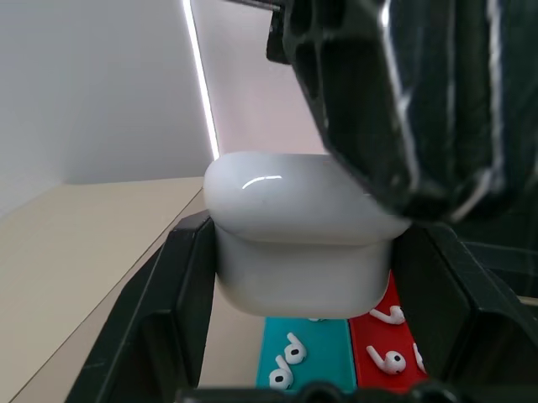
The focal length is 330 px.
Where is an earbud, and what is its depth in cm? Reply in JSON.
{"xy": [392, 364], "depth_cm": 23.8}
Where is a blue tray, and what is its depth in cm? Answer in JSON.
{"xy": [333, 367], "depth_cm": 24.8}
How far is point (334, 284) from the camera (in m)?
0.09
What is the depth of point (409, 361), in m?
0.24
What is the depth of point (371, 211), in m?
0.07
